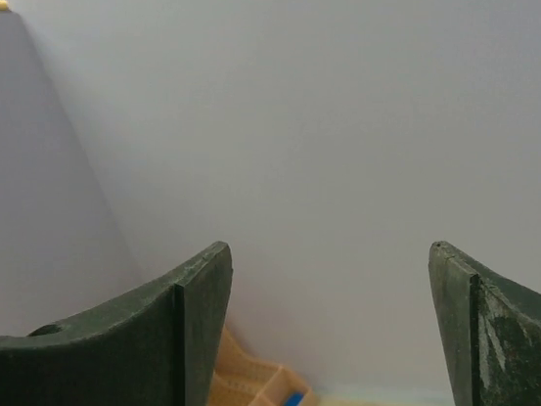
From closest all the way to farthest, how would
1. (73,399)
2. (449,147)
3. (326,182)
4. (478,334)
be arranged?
(73,399) < (478,334) < (449,147) < (326,182)

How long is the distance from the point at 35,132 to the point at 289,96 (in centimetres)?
55.5

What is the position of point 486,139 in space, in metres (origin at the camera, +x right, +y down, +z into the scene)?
(0.312, -0.093, 0.575)

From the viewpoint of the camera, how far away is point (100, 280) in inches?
40.19

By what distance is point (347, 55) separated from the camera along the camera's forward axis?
0.634 meters

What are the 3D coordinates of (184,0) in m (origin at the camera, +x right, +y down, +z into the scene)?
(-0.141, -0.341, 0.742)

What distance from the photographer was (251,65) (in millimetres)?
723

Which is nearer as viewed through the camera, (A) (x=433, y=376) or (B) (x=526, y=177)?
(B) (x=526, y=177)

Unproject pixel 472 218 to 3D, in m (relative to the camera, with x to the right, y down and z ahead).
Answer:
(0.317, 0.024, 0.630)

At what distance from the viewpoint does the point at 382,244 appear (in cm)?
72.8

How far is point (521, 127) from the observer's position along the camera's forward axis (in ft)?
1.788

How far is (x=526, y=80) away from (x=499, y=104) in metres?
0.045

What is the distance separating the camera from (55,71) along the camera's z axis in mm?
967

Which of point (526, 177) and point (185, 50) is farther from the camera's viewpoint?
point (185, 50)

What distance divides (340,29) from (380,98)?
116 mm

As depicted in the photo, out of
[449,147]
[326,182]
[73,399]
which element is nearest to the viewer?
[73,399]

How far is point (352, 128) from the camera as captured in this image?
0.675m

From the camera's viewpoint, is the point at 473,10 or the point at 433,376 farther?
the point at 433,376

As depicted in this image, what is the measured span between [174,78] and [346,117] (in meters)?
0.341

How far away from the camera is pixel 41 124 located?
95.3cm

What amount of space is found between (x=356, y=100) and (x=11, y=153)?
26.81 inches

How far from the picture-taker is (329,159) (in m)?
0.717

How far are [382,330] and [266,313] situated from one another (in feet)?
0.856
